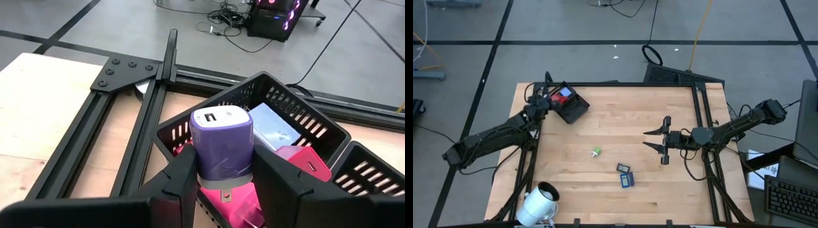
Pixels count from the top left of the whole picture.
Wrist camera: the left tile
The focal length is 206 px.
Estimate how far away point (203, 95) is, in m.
0.262
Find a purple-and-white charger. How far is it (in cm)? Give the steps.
Position in the image: (221, 145)
Edge pixels: (218, 106), (231, 189)
Size in pixels = sqrt((231 - 218)^2 + (189 - 106)^2) = 84 px
True size: about 4.1 cm
Distance from the camera = focal length * true size / size in pixels = 206 * 4.1 / 84 = 10.1 cm
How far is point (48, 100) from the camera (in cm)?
22.1
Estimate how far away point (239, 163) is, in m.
0.096
